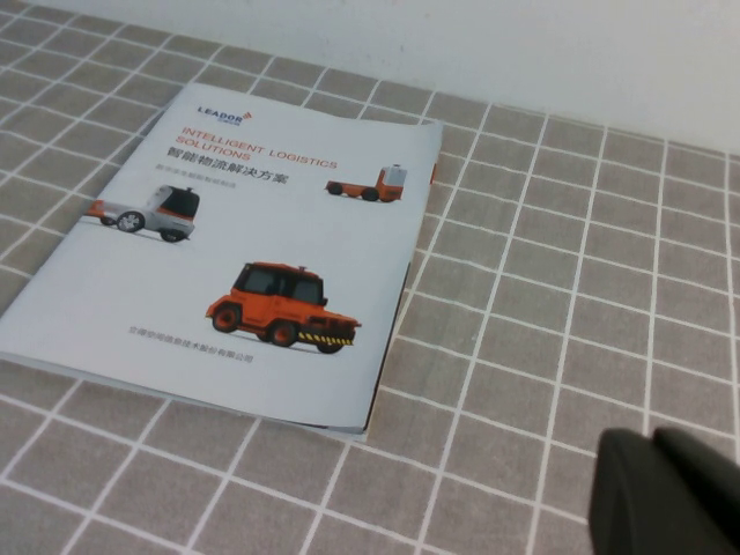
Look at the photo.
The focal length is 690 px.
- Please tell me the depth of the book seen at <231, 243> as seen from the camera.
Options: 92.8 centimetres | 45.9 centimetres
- 45.9 centimetres
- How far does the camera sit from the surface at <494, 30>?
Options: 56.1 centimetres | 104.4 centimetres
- 56.1 centimetres
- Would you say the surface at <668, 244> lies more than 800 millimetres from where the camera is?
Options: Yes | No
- No
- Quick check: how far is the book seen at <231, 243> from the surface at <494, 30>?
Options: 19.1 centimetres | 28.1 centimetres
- 28.1 centimetres
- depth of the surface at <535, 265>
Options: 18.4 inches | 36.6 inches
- 18.4 inches
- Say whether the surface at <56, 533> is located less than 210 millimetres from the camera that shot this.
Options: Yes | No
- No
